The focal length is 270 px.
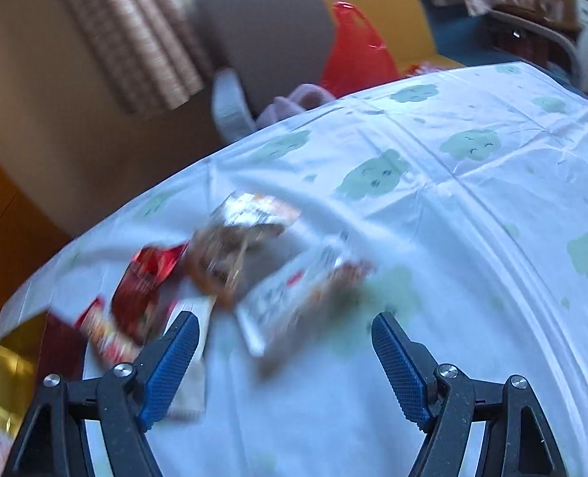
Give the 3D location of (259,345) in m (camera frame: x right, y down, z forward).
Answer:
(-0.020, 0.064, 0.153)

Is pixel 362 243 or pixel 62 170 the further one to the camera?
pixel 62 170

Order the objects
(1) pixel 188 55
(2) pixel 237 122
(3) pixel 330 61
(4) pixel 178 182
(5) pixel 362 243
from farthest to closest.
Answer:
(1) pixel 188 55, (3) pixel 330 61, (2) pixel 237 122, (4) pixel 178 182, (5) pixel 362 243

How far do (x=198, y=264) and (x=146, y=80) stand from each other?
2.881 feet

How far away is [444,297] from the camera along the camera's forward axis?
13.8cm

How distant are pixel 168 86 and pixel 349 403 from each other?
96.3cm

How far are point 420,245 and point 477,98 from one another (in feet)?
0.77

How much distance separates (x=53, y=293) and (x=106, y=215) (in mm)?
1328

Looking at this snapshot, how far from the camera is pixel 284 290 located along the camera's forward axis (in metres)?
0.17

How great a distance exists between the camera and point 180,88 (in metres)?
0.77

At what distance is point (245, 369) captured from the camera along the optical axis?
153 mm

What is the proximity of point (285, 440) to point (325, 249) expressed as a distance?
12.0 centimetres

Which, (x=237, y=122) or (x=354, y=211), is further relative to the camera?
(x=237, y=122)

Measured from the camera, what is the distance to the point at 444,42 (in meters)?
0.73

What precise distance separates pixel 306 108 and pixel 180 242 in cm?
39.0

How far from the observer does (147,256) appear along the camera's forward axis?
0.21 m

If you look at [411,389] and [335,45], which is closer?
[411,389]

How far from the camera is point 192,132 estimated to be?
1.15 metres

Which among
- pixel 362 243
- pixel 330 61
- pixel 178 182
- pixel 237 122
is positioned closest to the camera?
pixel 362 243

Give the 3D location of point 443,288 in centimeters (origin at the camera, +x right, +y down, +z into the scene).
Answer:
(8.8, 2.9, 14.1)

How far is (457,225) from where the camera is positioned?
161mm

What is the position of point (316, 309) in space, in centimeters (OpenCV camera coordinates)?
(1.4, 4.4, 16.3)

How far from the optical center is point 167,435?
5.27 inches
